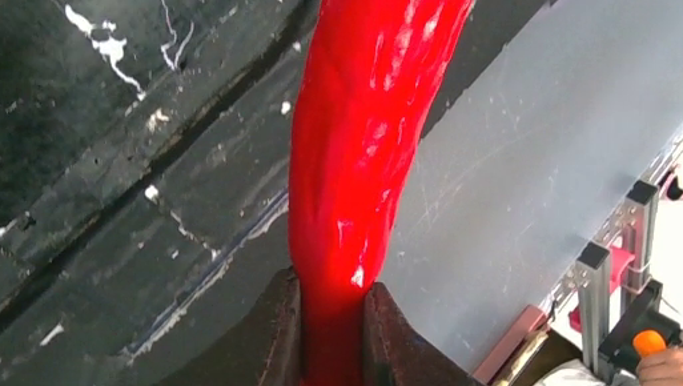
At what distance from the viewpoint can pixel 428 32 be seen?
0.360ft

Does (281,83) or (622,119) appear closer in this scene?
(281,83)

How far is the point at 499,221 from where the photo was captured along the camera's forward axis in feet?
1.655

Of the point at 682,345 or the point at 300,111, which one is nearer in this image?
the point at 300,111

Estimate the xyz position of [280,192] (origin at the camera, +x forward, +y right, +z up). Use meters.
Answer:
(0.308, -0.033, 0.000)

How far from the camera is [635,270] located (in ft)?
2.730

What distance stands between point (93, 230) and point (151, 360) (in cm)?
8.5

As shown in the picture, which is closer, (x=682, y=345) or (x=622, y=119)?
(x=622, y=119)

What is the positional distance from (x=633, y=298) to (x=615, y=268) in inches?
6.43

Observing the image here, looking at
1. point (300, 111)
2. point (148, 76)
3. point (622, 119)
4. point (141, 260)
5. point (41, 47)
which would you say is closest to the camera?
point (300, 111)

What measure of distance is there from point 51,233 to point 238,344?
0.570 ft

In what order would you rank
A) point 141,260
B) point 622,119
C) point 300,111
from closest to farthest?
1. point 300,111
2. point 141,260
3. point 622,119

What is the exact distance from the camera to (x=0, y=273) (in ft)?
0.743

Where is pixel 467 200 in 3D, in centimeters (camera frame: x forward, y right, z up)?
(44.8, 9.8, -0.6)

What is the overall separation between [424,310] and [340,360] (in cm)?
36.2

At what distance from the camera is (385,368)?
0.084 meters

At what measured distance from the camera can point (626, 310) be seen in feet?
2.888

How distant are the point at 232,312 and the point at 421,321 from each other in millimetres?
214

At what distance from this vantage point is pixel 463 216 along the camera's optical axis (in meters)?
0.457

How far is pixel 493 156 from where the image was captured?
44.7 centimetres

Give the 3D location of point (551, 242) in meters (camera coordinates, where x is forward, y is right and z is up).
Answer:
(0.617, 0.226, -0.054)

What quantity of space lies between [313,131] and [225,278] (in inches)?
8.04

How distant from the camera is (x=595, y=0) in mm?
449
